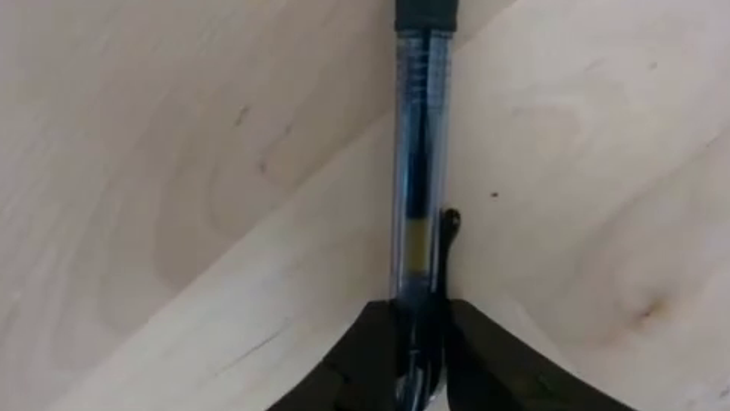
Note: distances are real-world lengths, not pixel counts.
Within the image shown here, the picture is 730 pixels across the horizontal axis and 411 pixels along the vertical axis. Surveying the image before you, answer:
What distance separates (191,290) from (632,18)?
7.9 centimetres

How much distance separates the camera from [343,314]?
0.08 metres

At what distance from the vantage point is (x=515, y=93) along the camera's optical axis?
73mm

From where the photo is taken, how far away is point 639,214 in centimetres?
7.7

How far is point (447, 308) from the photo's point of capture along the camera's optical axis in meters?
0.09

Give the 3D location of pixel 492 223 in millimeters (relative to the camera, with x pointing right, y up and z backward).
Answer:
(21, -3, -79)

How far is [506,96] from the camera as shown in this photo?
7.3cm

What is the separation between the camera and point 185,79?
0.07 meters

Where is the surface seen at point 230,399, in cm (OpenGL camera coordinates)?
(-2.5, -3.6, -8.8)

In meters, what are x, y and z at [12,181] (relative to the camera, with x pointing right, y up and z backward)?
(-0.056, 0.004, -0.077)

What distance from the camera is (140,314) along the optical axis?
8.3cm

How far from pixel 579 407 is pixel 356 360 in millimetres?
31

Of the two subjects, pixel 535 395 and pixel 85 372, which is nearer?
pixel 535 395

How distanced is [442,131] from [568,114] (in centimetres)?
2.0

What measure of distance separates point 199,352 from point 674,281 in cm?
8.2

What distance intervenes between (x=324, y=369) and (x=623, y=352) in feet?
0.17

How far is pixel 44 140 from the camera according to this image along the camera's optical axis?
7.6cm

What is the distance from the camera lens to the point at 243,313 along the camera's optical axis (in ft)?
0.27

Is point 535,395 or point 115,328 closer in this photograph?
point 535,395

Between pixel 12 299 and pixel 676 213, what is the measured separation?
11.1 centimetres
